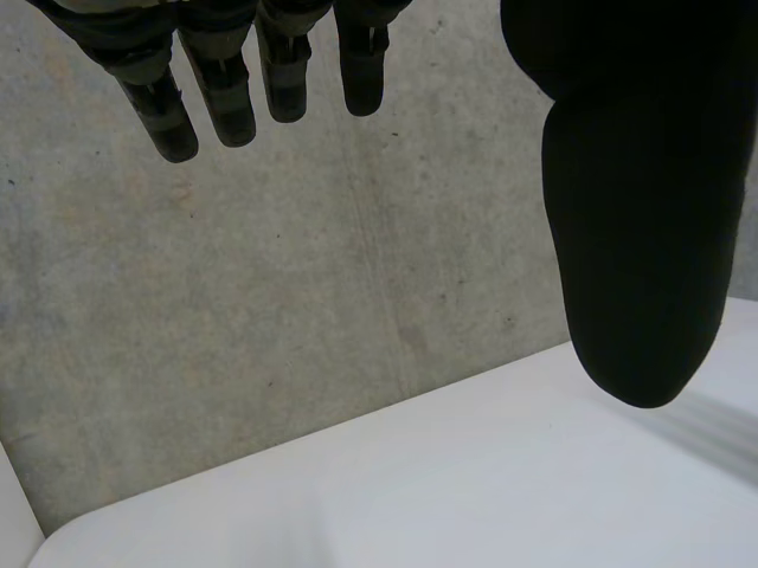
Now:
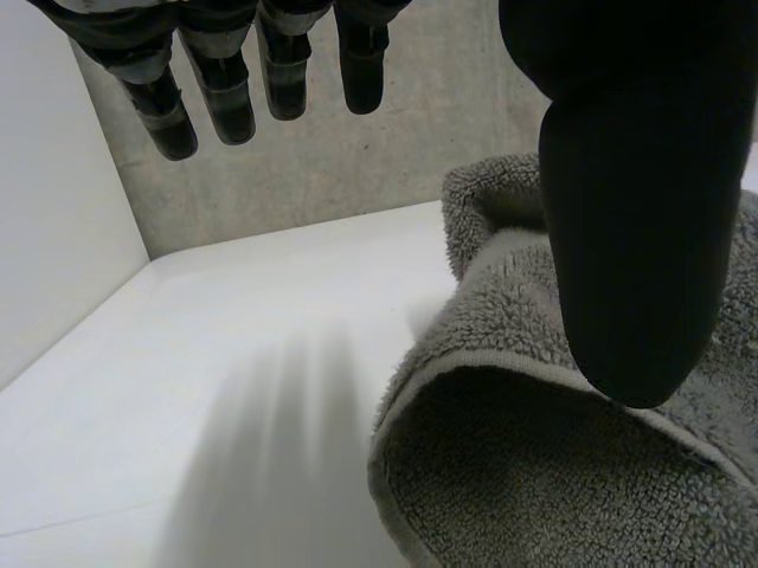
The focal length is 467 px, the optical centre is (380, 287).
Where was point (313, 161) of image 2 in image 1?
[219, 404]
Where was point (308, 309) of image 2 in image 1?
out of view
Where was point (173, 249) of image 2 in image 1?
[73, 515]
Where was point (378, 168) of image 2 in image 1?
[284, 400]
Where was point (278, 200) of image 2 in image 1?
[186, 446]
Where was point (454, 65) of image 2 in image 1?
[344, 303]
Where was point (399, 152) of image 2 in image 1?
[303, 383]
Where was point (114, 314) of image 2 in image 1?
out of view
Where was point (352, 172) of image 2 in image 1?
[259, 408]
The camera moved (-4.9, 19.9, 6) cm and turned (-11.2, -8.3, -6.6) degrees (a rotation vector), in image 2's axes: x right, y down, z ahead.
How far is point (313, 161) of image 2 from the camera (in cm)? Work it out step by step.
Same point in image 1: (219, 404)
Lens distortion: small
With the camera's turn undone = (219, 404) rotated by (11.2, 8.3, 6.6) degrees = (288, 294)
Parallax in y = 294 − 161 = 133 px
Pixels from centre = 294 − 287 = 7 px
Depth = (focal length × move down − pixels from centre × move ahead) ÷ parallax = (467 × 19.9 − 7 × 6) ÷ 133 = (9293.3 − 42) ÷ 133 = 9251.3 ÷ 133 = 69.6 cm
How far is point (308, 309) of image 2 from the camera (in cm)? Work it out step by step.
Same point in image 1: out of view, so can't triangulate
Estimated depth ≈ 42.7 cm
